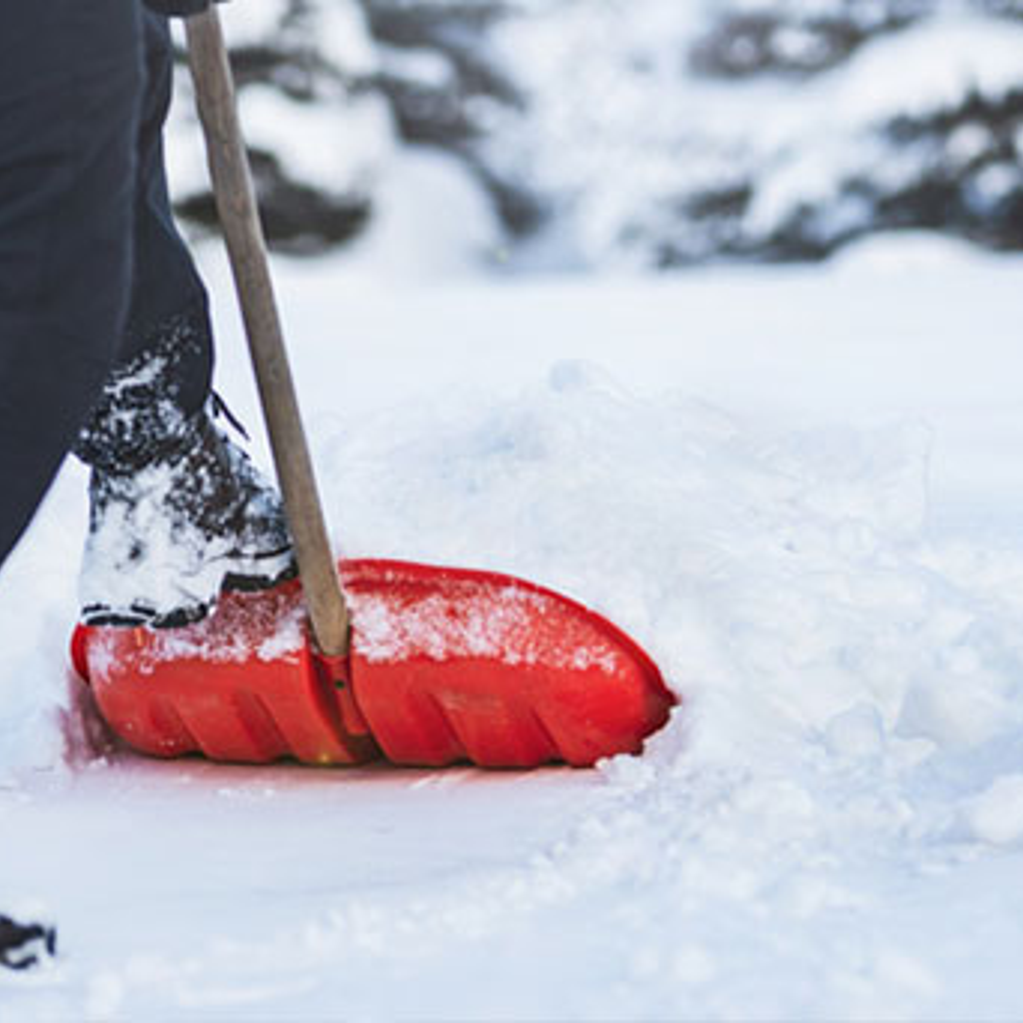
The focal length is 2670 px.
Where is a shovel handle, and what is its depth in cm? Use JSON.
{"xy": [264, 330], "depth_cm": 208.0}
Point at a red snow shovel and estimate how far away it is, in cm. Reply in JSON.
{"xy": [366, 608], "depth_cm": 223.5}
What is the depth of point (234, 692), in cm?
227.1
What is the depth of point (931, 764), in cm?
203.2
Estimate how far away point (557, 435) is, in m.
2.436
